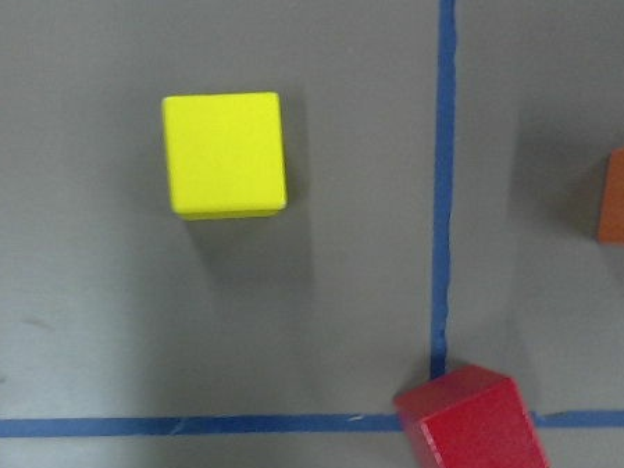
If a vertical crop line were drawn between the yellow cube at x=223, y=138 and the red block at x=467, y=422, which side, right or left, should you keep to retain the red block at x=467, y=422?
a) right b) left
a
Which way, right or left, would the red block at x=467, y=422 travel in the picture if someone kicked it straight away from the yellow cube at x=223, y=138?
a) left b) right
b
